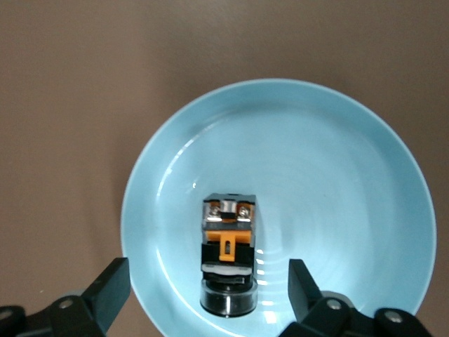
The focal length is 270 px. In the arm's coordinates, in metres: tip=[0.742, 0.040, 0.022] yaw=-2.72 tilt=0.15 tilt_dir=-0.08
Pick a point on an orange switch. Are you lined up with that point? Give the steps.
Orange switch: pixel (228, 253)
Spot straight below the gripper: (209, 274)
Gap right in the picture ≈ 0.012 m
Gap up in the picture ≈ 0.015 m
Picture right, in the arm's axes = (cos(yaw), sin(yaw)) = (cos(-2.72), sin(-2.72)) = (-0.912, -0.409)
Picture up, in the arm's axes = (-sin(yaw), cos(yaw)) = (0.409, -0.912)
Move = gap right × picture right + gap up × picture up = 0.012 × (-0.912, -0.409) + 0.015 × (0.409, -0.912) = (-0.005, -0.019) m
New position = tip + move = (0.742, 0.040) + (-0.005, -0.019) = (0.737, 0.021) m
Length of the move = √((-0.005)² + (-0.019)²) = 0.01965 m
Lined up (within 0.02 m)? 0.01965 < 0.02, so yes
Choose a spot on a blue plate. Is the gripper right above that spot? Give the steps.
Blue plate: pixel (337, 175)
Spot straight below the gripper: (209, 274)
Gap right in the picture ≈ 0.079 m
Gap up in the picture ≈ 0.058 m
Picture right, in the arm's axes = (cos(yaw), sin(yaw)) = (cos(-2.72), sin(-2.72)) = (-0.912, -0.409)
Picture up, in the arm's axes = (-sin(yaw), cos(yaw)) = (0.409, -0.912)
Move = gap right × picture right + gap up × picture up = 0.079 × (-0.912, -0.409) + 0.058 × (0.409, -0.912) = (-0.048, -0.085) m
New position = tip + move = (0.742, 0.040) + (-0.048, -0.085) = (0.694, -0.045) m
Length of the move = √((-0.048)² + (-0.085)²) = 0.098 m
Lined up (within 0.02 m)? 0.098 ≥ 0.02, so no
